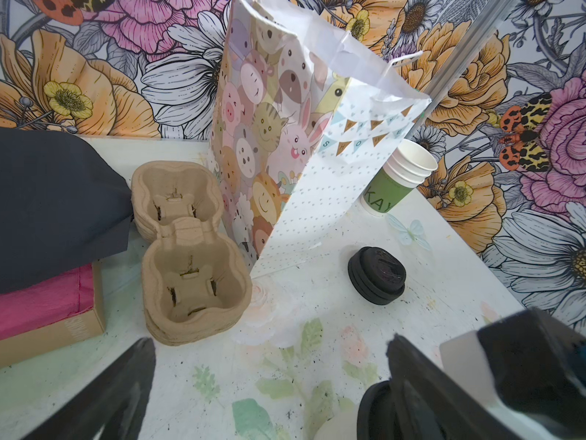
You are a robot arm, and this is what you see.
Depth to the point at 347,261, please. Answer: 45.0 centimeters
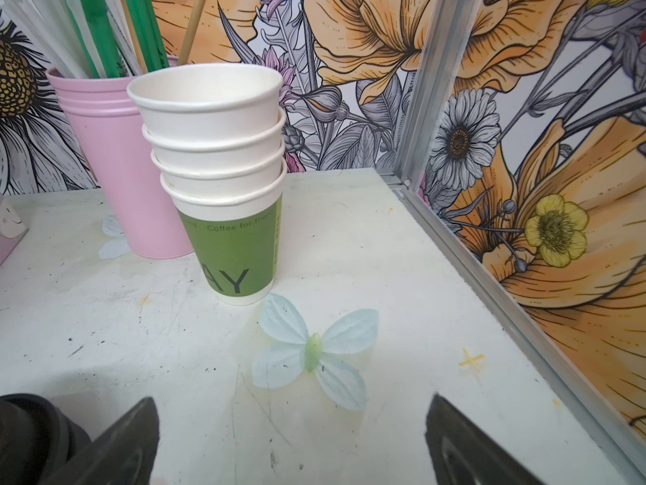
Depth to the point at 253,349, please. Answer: 20.8 centimeters
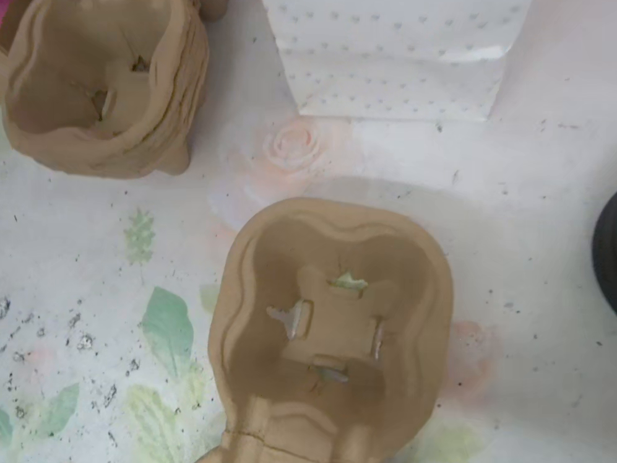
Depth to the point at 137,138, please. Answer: 20.9 centimeters
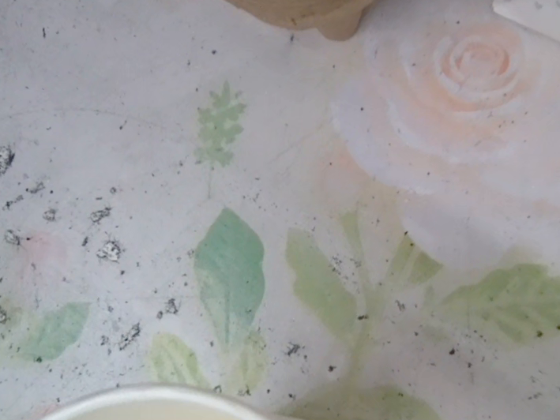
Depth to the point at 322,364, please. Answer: 20.4 centimeters
